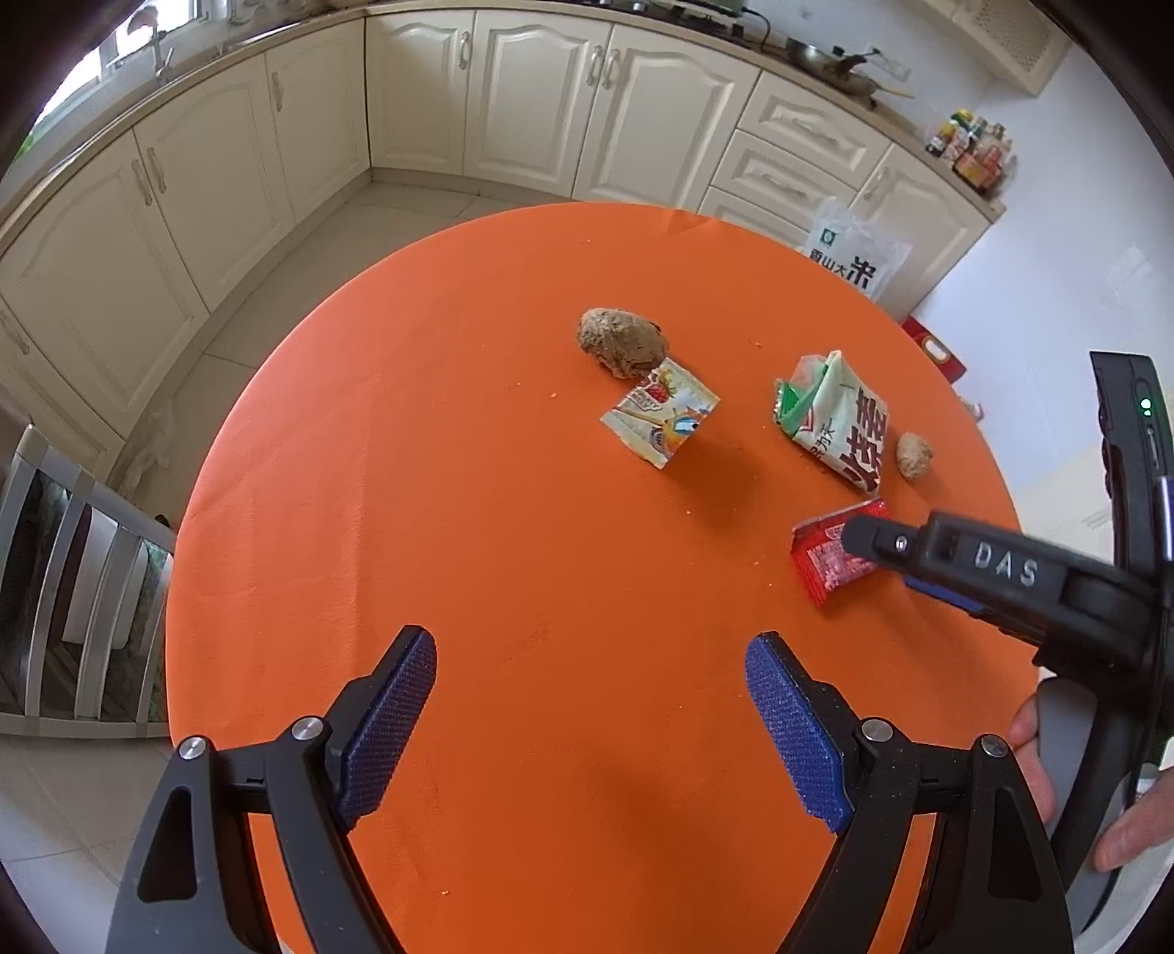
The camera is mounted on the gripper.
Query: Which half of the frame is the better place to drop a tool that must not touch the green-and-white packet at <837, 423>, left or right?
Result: Left.
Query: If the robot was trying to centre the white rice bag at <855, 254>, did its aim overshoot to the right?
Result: No.
